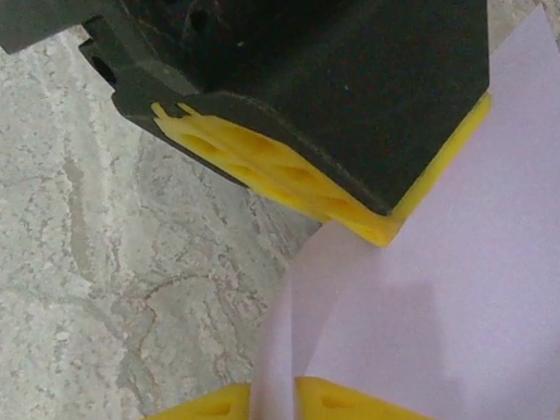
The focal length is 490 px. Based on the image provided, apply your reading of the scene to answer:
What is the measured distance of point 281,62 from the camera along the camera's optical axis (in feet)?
0.209

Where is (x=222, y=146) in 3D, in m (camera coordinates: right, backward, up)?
(-0.010, -0.082, 0.011)

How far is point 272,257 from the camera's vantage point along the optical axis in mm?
163

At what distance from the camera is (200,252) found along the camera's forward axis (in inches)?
6.28

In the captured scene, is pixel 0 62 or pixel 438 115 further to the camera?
pixel 0 62

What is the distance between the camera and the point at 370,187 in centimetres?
7.7

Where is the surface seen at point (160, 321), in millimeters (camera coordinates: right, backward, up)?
(-36, -146, -33)

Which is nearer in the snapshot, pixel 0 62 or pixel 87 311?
pixel 87 311

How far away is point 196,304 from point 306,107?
0.100m

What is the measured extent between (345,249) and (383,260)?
0.012 metres

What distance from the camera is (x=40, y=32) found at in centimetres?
8.0

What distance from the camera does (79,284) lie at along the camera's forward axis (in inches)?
5.80

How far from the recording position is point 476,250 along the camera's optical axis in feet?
0.548

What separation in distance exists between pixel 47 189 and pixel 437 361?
135mm

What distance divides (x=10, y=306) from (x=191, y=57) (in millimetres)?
114

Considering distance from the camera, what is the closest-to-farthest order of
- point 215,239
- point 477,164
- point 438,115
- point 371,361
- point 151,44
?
point 151,44
point 438,115
point 371,361
point 215,239
point 477,164

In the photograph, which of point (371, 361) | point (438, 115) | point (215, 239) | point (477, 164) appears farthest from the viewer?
point (477, 164)

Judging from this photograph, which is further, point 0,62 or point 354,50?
point 0,62

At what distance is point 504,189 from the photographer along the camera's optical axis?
0.181m

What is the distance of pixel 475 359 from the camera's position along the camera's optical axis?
5.92 inches

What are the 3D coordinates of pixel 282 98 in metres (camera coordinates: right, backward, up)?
(0.000, -0.062, 0.014)

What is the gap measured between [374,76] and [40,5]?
0.050 metres
